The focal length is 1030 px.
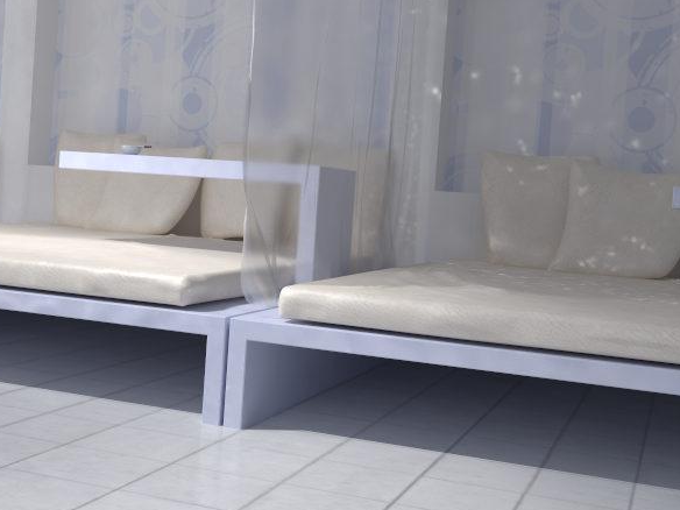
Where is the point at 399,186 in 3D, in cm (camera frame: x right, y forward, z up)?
(25, 438, 29)

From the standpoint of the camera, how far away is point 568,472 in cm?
265

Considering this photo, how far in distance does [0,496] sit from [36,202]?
3.51m

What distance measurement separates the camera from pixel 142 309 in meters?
2.90

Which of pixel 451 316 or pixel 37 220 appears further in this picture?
pixel 37 220

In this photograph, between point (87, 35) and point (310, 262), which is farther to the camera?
point (87, 35)

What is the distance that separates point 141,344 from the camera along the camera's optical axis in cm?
414

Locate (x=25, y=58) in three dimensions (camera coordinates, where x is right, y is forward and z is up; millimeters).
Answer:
(-1671, 5365, 1041)

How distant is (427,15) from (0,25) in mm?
2195

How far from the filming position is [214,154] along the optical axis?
16.4ft

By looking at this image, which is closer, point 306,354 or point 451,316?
point 451,316

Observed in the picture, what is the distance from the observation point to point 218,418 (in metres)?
2.84

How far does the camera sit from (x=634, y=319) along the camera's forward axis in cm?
257

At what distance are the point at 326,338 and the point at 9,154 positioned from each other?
3282mm

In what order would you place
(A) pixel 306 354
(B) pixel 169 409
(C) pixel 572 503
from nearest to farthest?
(C) pixel 572 503 < (B) pixel 169 409 < (A) pixel 306 354

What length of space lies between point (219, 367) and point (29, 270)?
0.68 m

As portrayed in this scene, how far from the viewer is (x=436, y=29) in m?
4.66

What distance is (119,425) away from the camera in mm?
2747

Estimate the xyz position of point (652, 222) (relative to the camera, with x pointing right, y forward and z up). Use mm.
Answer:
(1246, 4200, 130)

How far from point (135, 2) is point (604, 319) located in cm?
363

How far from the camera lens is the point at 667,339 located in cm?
247

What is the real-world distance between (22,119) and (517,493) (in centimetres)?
384

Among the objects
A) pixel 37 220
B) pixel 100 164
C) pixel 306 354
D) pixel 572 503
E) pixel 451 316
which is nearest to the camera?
pixel 572 503
